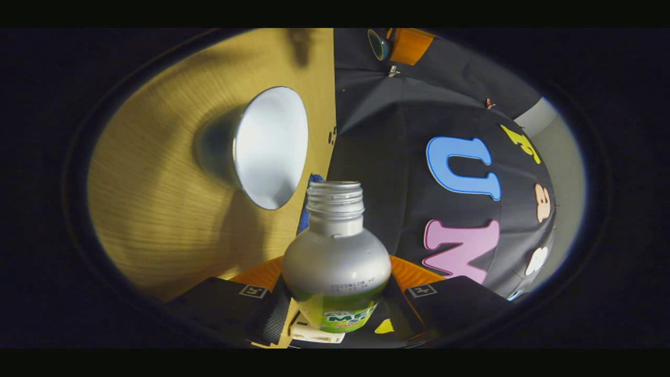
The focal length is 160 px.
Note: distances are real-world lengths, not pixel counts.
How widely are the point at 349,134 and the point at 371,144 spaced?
0.114 meters

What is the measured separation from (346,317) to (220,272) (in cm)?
11.3

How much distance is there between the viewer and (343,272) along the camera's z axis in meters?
0.078

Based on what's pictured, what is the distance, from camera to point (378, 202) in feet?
1.587

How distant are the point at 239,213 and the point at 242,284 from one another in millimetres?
81

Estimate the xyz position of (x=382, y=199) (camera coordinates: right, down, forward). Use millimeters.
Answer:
(147, -7, 483)

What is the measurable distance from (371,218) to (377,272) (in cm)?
39.9

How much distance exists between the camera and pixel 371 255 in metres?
0.088

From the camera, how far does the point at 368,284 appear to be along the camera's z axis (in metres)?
0.080

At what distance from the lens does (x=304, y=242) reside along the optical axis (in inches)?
3.63

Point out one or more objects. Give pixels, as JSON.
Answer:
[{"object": "water bottle", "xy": [335, 272]}]

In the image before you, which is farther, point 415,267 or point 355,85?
point 355,85

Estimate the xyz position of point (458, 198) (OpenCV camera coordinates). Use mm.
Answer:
(416, -12, 405)

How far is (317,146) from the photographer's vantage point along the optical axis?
36.5cm

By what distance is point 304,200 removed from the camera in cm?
32.3

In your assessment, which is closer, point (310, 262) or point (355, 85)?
point (310, 262)

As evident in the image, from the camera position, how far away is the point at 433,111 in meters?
0.430

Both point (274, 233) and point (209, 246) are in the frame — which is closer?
point (209, 246)
